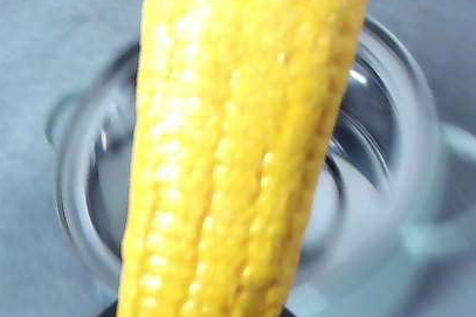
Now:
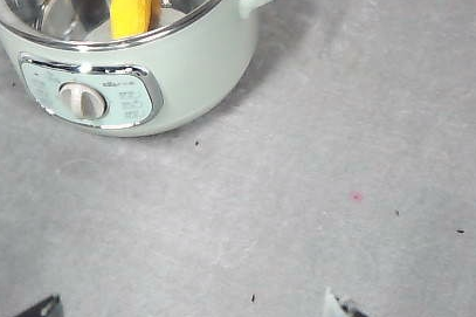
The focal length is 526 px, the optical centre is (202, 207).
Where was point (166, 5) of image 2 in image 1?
hidden
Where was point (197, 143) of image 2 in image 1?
out of view
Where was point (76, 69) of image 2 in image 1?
out of view
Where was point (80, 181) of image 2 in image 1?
out of view
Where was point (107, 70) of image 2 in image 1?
out of view
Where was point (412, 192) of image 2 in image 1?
out of view
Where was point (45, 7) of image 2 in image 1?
hidden
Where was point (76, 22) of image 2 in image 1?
hidden
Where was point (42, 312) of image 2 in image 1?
on the gripper
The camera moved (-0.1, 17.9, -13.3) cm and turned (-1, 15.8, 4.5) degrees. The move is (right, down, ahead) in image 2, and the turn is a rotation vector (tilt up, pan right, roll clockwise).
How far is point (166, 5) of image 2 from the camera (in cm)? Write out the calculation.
Match in image 1: hidden, so can't triangulate
Estimated depth ≈ 55.8 cm
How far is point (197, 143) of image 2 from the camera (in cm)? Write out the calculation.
Match in image 1: out of view, so can't triangulate
Estimated depth ≈ 51.1 cm
